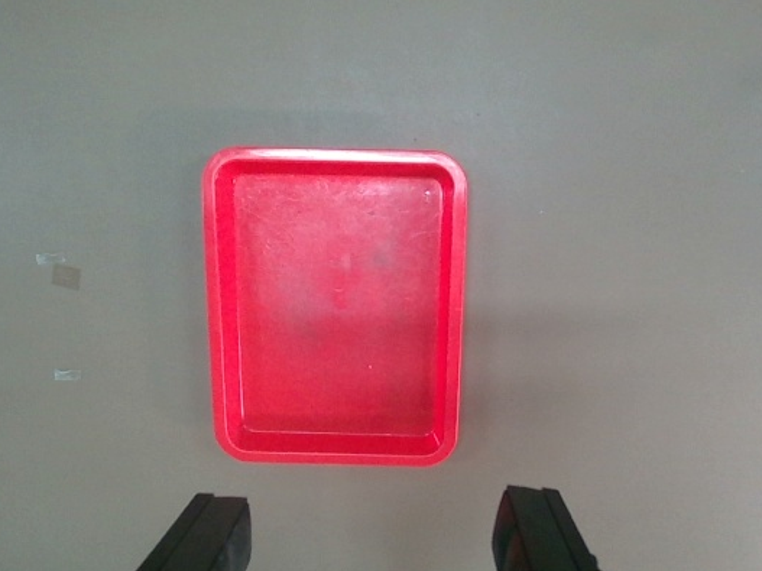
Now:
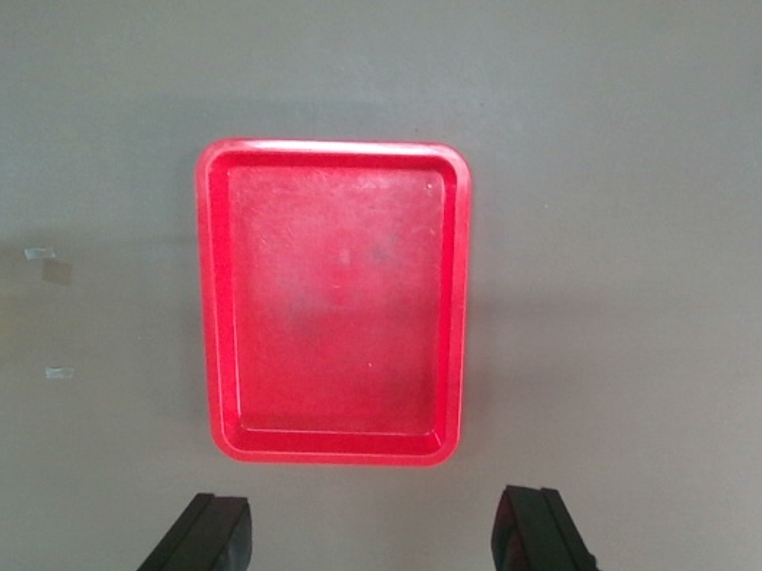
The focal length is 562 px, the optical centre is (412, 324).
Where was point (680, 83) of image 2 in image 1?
[668, 93]
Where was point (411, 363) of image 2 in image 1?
[410, 365]
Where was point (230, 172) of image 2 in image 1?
[235, 180]
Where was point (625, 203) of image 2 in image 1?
[617, 209]
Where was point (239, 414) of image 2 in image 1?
[242, 415]
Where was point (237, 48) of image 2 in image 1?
[243, 61]
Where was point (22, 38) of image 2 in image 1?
[38, 52]
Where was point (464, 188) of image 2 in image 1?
[461, 195]
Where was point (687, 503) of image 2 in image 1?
[682, 504]
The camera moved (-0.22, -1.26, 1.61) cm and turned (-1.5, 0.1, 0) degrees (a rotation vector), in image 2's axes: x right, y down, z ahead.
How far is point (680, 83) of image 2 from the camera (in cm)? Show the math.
In image 1: (668, 93)
Lens distortion: small
Corrected for the turn = (668, 93) rotated by (1.5, -0.1, 0) degrees = (670, 76)
Disparity in x = 670 − 680 = -10 px
Pixels from centre = 670 − 412 = 258 px
Depth = (focal length × move right − pixels from centre × move ahead) / disparity = (562 × (-0.22) − 258 × 1.61) / (-10) = (-123.64 − 415.38) / (-10) = -539.02 / (-10) = 53.9 cm
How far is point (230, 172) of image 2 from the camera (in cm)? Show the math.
In image 1: (235, 180)
Lens distortion: small
Corrected for the turn = (235, 180) rotated by (1.5, -0.1, 0) degrees = (233, 164)
Disparity in y = 164 − 172 = -8 px, too small to triangulate
Depth ≈ 55.5 cm
